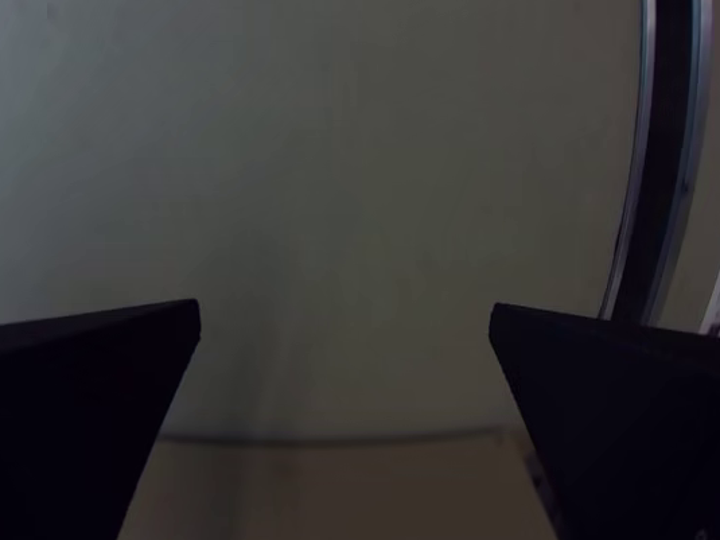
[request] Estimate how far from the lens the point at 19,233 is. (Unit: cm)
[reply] That's 45.8 cm.
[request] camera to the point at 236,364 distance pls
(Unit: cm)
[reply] Roughly 55.1 cm from the viewpoint.
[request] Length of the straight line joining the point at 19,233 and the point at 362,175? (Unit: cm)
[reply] Somewhere around 42.7 cm.
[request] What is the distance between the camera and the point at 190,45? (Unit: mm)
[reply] Roughly 385 mm from the viewpoint.
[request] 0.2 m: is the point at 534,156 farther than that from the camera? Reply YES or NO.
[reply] YES.
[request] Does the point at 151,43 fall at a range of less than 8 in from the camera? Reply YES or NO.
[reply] NO.
